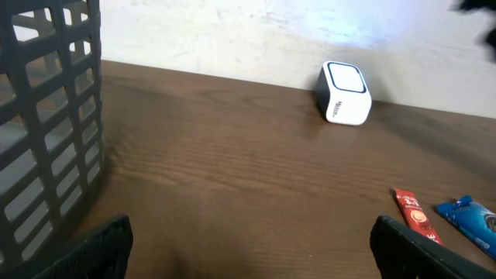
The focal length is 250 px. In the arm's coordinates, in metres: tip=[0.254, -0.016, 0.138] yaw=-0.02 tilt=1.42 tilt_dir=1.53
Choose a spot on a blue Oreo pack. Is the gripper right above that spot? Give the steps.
Blue Oreo pack: at (470, 217)
Going straight down, the gripper lands: below the image
Offset right in the image ≈ 0.305 m
Offset up in the image ≈ 0.145 m
Image right, in the arm's axes = (cos(yaw), sin(yaw)) = (cos(-0.02), sin(-0.02)) = (1.000, -0.020)
Image up, in the arm's axes = (-sin(yaw), cos(yaw)) = (0.020, 1.000)
Move = offset right * image right + offset up * image up = 0.305 * (1.000, -0.020) + 0.145 * (0.020, 1.000) = (0.308, 0.139) m
New position = tip + move = (0.254, -0.016) + (0.308, 0.139) = (0.562, 0.123) m
Distance to move = sqrt(0.308^2 + 0.139^2) = 0.338 m
Lined up (within 0.02 m)? 0.338 >= 0.02, so no
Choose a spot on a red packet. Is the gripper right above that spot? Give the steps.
Red packet: at (415, 218)
Going straight down, the gripper lands: below the image
Offset right in the image ≈ 0.237 m
Offset up in the image ≈ 0.144 m
Image right, in the arm's axes = (cos(yaw), sin(yaw)) = (cos(-0.02), sin(-0.02)) = (1.000, -0.020)
Image up, in the arm's axes = (-sin(yaw), cos(yaw)) = (0.020, 1.000)
Move = offset right * image right + offset up * image up = 0.237 * (1.000, -0.020) + 0.144 * (0.020, 1.000) = (0.240, 0.139) m
New position = tip + move = (0.254, -0.016) + (0.240, 0.139) = (0.494, 0.123) m
Distance to move = sqrt(0.240^2 + 0.139^2) = 0.277 m
Lined up (within 0.02 m)? 0.277 >= 0.02, so no
